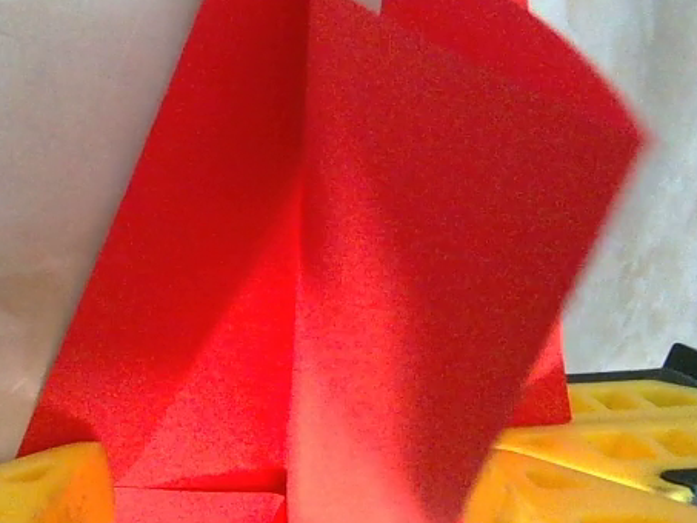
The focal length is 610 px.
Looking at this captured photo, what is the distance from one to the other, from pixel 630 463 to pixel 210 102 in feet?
0.336

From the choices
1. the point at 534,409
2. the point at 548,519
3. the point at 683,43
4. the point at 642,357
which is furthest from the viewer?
the point at 642,357

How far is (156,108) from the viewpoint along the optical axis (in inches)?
3.31

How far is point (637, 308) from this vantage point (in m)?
0.246

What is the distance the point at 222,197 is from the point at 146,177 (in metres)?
0.013

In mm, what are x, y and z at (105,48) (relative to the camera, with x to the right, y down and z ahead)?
(-32, -28, 77)

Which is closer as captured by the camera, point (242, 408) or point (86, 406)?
point (86, 406)

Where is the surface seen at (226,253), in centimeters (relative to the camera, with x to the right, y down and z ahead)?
(-2.0, -0.1, 9.7)

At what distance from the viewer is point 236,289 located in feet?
0.328

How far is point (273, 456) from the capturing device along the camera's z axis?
0.372 feet

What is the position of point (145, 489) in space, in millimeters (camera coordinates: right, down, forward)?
(-34, 38, 98)

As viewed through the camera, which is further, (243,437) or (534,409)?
(534,409)

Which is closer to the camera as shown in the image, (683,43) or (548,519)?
(548,519)

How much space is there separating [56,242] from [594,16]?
0.151 metres

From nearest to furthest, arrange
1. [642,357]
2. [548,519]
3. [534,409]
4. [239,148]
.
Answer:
[548,519]
[239,148]
[534,409]
[642,357]

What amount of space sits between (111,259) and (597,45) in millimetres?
148

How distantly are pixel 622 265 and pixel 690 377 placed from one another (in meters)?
0.053

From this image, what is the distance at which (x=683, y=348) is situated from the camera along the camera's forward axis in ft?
0.615

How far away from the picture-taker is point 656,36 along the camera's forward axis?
0.652 feet

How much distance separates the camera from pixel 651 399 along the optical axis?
15.2cm

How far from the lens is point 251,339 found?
0.104 metres

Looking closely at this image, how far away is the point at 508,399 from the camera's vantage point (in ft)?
0.263
